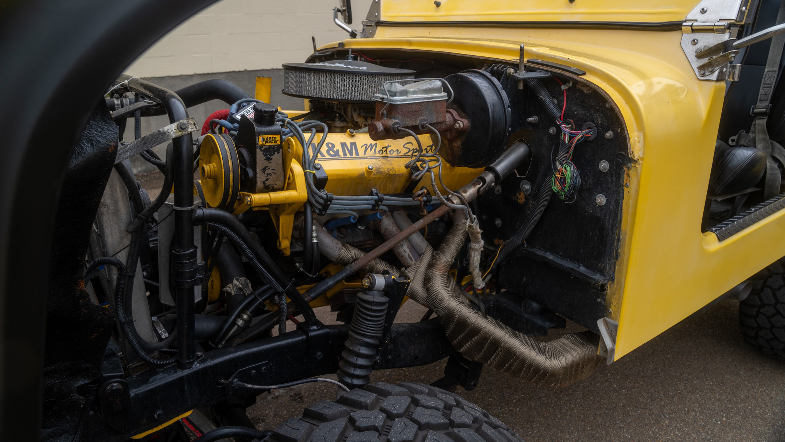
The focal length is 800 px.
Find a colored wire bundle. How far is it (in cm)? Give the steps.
Position in the image: (566, 165)
Edge pixels: (566, 86), (566, 200)
Apparent span = 200 - 86 = 114 px
Real span: about 26.4 cm
Depth = focal length * real span / apparent span = 800 * 26.4 / 114 = 185.3 cm
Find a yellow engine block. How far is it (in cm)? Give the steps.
Position in the image: (341, 175)
Edge pixels: (205, 193), (476, 170)
Apparent span = sqrt((476 - 205)^2 + (193 - 170)^2) = 272 px
Real span: about 65.2 cm
Depth = focal length * real span / apparent span = 800 * 65.2 / 272 = 191.8 cm
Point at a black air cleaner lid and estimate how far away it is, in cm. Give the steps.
Position in the image: (347, 68)
Edge pixels: (283, 65), (413, 71)
Apparent span = sqrt((413 - 283)^2 + (71 - 65)^2) = 130 px
Real span: about 33.1 cm
Depth = focal length * real span / apparent span = 800 * 33.1 / 130 = 203.7 cm
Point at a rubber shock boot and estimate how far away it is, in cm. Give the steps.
Position in the image: (363, 339)
Edge pixels: (350, 388), (375, 291)
Apparent span = sqrt((375 - 350)^2 + (388 - 291)^2) = 100 px
Real span: about 23.4 cm
Depth = focal length * real span / apparent span = 800 * 23.4 / 100 = 187.2 cm
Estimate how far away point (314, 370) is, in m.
1.970
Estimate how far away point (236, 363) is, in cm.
183.1
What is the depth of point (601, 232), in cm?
185.8
